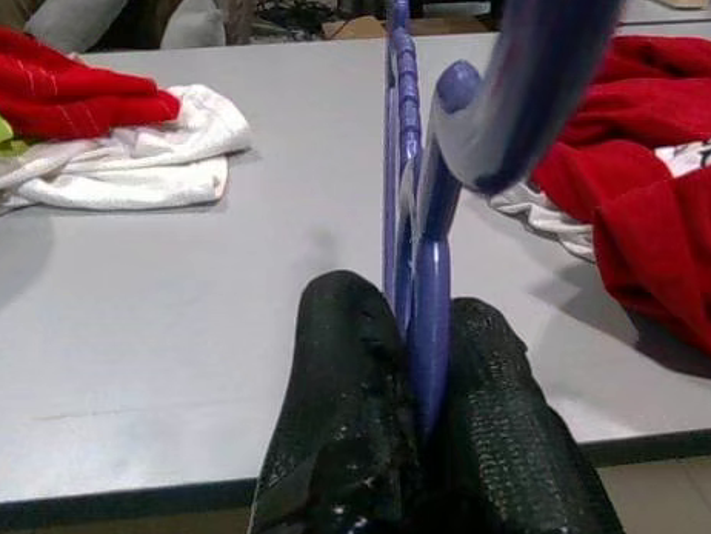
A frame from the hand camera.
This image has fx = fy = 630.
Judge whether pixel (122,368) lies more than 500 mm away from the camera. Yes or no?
no
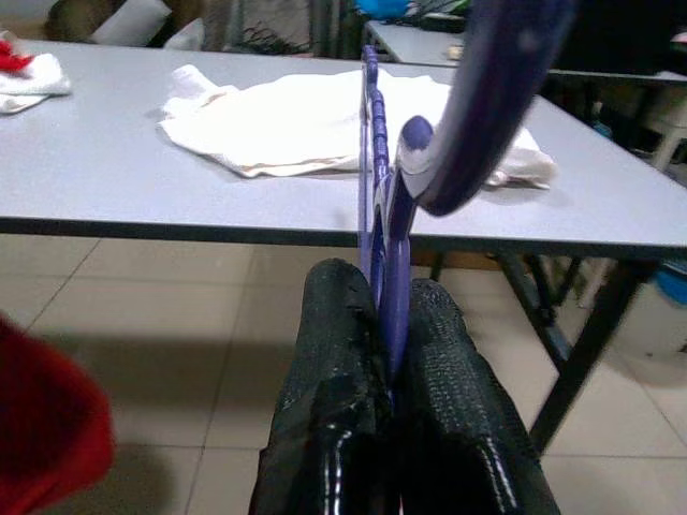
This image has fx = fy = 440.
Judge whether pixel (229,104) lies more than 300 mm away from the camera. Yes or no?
yes
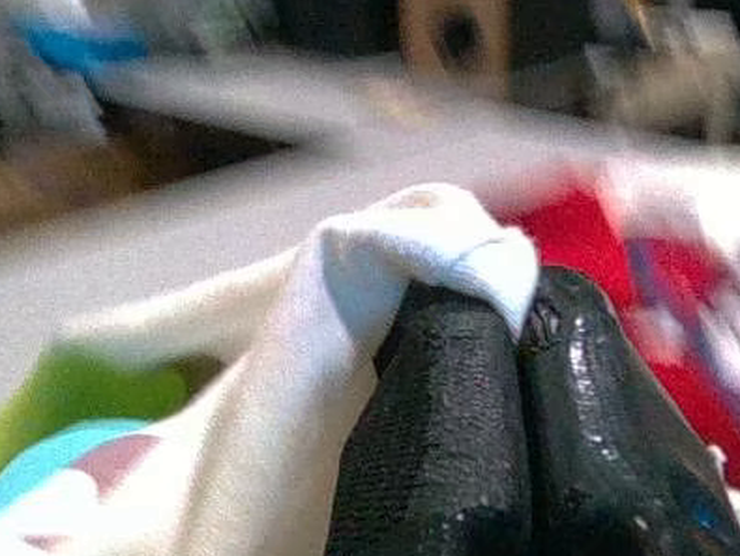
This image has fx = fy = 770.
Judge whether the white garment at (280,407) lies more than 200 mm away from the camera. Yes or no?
no
